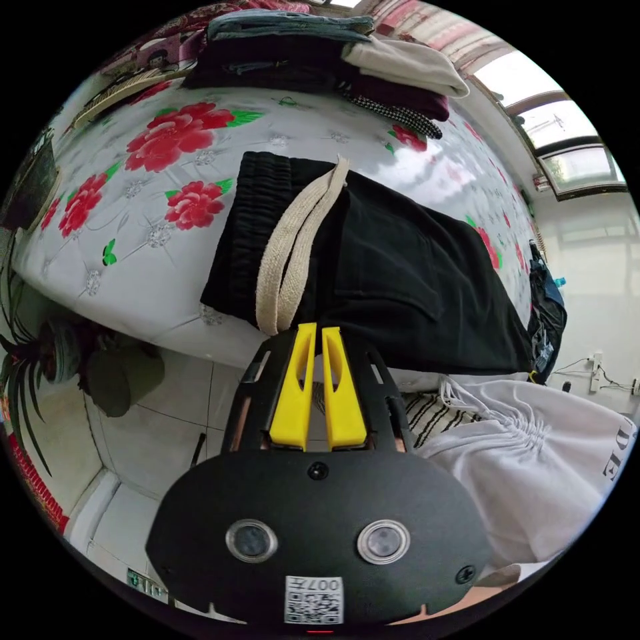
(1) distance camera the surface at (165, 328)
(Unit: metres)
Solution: Approximately 0.170 metres
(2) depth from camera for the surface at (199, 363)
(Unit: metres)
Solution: Approximately 0.880 metres
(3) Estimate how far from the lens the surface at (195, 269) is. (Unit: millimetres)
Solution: Approximately 176 millimetres
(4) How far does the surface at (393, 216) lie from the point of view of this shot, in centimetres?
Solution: Approximately 23.0 centimetres
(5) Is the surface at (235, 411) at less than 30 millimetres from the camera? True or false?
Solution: False
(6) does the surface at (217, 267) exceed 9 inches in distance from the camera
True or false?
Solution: False
